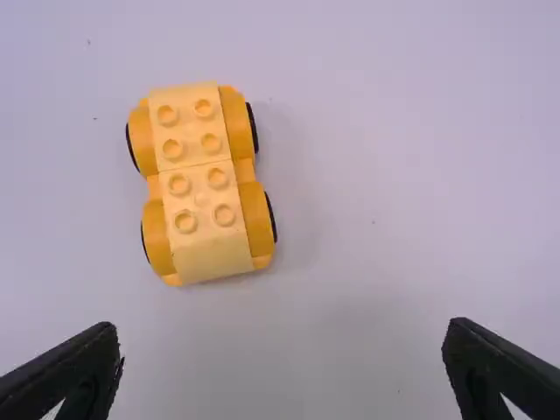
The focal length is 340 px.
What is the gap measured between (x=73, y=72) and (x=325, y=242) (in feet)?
0.556

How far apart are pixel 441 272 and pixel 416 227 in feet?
0.089

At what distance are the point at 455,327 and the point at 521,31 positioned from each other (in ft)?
0.746

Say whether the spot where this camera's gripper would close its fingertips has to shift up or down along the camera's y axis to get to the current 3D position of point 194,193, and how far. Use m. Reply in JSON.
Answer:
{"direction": "up", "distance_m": 0.043}

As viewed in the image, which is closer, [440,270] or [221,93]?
[221,93]

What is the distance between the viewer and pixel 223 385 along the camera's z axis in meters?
0.165

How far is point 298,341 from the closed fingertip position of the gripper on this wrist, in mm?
83

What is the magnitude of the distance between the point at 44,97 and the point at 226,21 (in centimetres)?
11.2

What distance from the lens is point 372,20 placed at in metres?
0.214

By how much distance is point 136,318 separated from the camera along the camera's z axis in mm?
168

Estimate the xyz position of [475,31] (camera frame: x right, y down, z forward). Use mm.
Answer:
(125, -117, 218)

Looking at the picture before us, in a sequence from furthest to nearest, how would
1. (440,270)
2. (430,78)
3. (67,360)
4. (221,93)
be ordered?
(430,78) > (440,270) > (221,93) > (67,360)

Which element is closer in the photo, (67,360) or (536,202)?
(67,360)

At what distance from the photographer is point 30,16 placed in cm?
19.6

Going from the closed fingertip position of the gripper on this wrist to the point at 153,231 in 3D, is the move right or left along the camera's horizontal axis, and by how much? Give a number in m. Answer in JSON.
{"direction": "left", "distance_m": 0.055}

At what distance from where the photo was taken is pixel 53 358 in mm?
71

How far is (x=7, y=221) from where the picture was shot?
0.173 m

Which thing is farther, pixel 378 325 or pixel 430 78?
pixel 430 78

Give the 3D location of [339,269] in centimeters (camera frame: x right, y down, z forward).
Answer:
(3.1, 2.9, 18.1)

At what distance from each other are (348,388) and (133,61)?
21.2 cm

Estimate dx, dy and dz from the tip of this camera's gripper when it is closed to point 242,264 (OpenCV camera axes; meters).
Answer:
(-0.018, -0.012, 0.059)

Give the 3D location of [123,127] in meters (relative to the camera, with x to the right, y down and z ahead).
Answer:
(-0.086, -0.048, 0.187)

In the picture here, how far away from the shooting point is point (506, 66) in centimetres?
21.5

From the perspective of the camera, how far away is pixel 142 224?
5.88 inches

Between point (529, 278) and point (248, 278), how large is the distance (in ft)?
0.510

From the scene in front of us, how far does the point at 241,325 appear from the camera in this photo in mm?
172

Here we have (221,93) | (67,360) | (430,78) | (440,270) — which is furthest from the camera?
(430,78)
